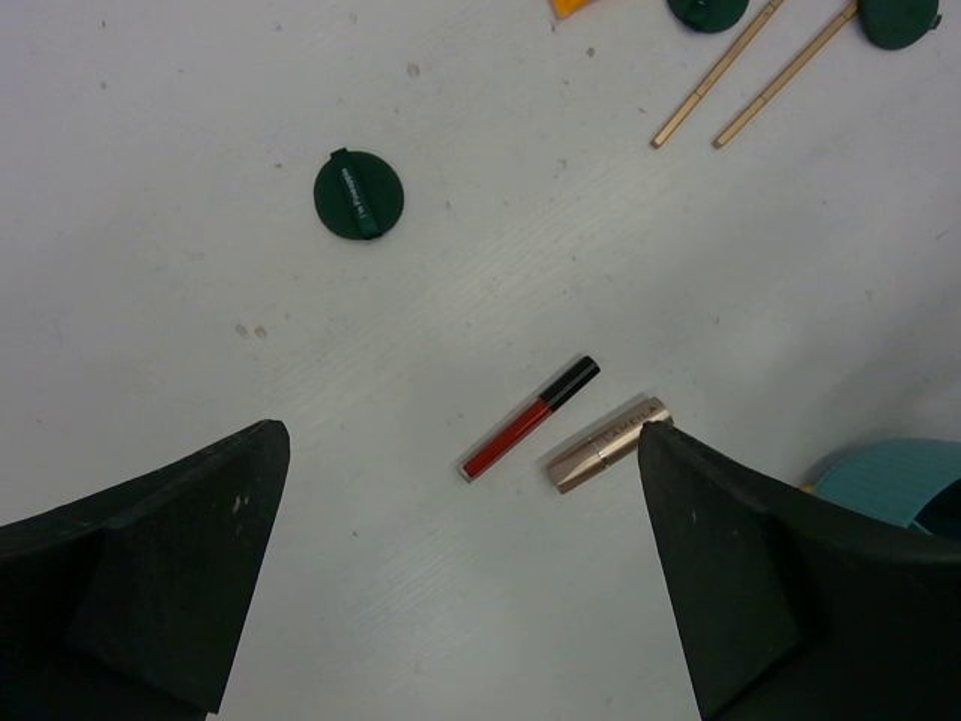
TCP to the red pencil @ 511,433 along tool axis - 11 cm
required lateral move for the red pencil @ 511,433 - right
